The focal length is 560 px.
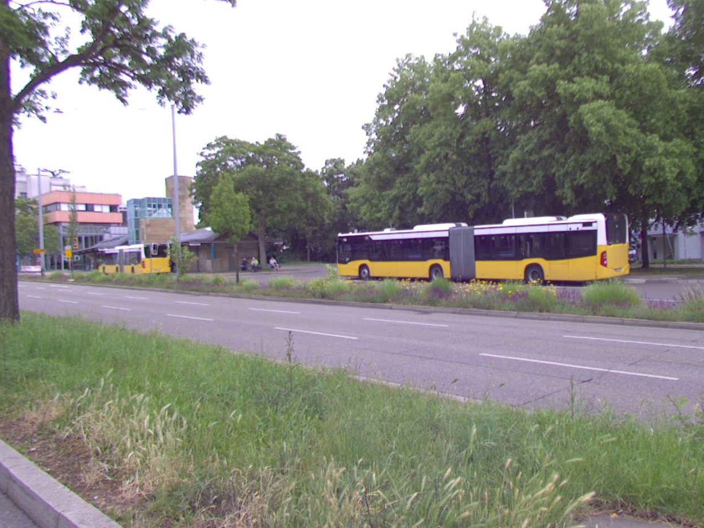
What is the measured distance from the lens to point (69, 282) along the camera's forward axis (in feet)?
158

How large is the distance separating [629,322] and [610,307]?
788 millimetres

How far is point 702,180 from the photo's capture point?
1045 inches

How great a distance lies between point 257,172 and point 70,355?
1695 inches

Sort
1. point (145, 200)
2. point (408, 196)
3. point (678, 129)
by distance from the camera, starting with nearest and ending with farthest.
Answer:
point (678, 129) < point (408, 196) < point (145, 200)

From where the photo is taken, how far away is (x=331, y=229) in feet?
251

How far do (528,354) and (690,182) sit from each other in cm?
2005

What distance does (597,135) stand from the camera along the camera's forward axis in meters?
22.3

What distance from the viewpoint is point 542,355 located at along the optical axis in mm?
8796

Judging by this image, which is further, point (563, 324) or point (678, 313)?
point (563, 324)

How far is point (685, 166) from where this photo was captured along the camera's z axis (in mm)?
23124

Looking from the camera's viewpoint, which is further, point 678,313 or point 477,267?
point 477,267

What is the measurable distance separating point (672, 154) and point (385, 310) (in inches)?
571

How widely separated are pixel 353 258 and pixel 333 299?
13.3 m

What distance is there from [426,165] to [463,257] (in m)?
6.74

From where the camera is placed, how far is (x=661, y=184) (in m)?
24.6

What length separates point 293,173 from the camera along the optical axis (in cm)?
4972

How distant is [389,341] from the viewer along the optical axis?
35.0ft

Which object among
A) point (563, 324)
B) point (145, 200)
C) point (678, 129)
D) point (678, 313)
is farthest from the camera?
point (145, 200)

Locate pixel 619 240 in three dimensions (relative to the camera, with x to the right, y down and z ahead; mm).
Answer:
(11379, -955, 23005)

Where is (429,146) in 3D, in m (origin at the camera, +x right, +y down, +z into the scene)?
(4.40, -6.43, 31.23)

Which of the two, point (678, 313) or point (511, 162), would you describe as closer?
point (678, 313)

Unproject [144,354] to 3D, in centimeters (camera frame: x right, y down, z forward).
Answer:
(-290, 124, 816)
